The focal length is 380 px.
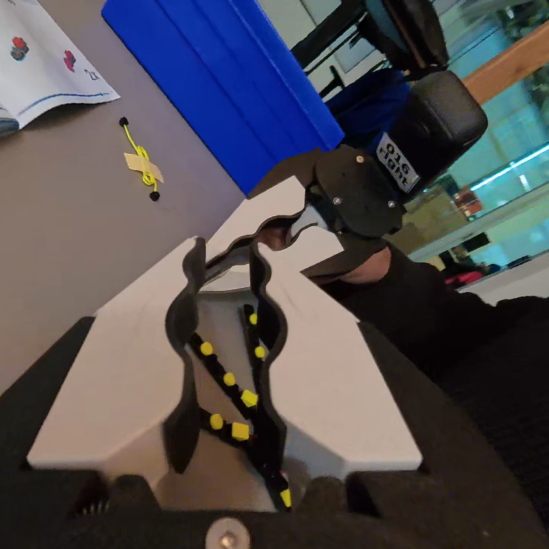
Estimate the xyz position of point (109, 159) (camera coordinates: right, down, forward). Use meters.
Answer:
(-0.115, -0.078, 0.250)

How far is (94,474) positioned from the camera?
0.058 metres

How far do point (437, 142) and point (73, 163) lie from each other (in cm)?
20.9

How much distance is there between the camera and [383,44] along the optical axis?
1923mm

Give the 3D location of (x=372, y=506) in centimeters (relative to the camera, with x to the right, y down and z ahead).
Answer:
(1.5, 3.7, 6.1)

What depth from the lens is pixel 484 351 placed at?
1.003 feet

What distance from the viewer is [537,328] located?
0.949ft

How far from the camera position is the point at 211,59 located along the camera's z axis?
1.155ft

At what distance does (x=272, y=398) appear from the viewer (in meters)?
0.075

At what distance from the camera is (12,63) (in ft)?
0.646

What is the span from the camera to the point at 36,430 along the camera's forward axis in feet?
0.207

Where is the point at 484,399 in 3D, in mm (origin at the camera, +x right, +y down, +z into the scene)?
(136, 83, 266)

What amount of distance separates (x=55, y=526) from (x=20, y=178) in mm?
185

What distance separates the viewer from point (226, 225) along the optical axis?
0.245m
